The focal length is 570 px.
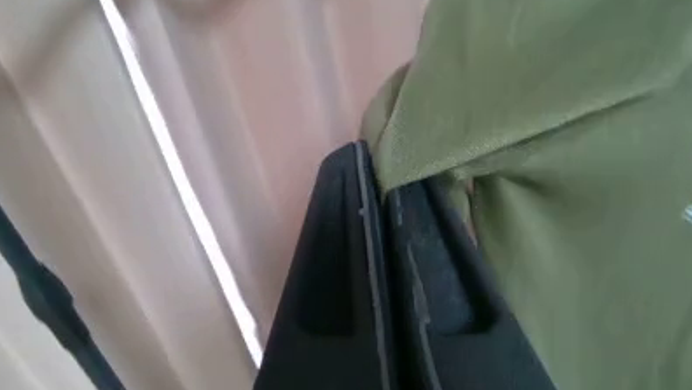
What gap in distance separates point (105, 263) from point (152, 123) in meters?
0.20

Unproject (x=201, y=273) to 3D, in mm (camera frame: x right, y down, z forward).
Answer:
(-200, 108, 777)

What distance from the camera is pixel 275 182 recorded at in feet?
2.54

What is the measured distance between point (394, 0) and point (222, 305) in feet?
1.59

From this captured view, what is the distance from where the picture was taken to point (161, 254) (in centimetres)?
73.5

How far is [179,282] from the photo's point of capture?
772 mm

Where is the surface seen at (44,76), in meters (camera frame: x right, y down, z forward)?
(-0.299, -0.118, 0.546)

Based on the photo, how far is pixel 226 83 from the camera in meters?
0.66

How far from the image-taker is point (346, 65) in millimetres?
732

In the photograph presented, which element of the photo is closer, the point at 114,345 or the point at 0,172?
the point at 0,172

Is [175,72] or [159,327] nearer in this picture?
[175,72]

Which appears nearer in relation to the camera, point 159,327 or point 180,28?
point 180,28

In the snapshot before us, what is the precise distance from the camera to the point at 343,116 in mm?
781

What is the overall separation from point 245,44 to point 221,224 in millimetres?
243

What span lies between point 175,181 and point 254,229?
0.508 feet

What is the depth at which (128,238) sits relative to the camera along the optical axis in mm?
702

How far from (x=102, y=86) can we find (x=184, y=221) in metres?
0.21

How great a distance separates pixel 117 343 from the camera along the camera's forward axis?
2.546ft

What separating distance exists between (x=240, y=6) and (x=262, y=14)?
29mm

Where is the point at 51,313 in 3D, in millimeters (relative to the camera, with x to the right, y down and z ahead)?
(-256, 103, 483)

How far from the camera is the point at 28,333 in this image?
2.261 feet
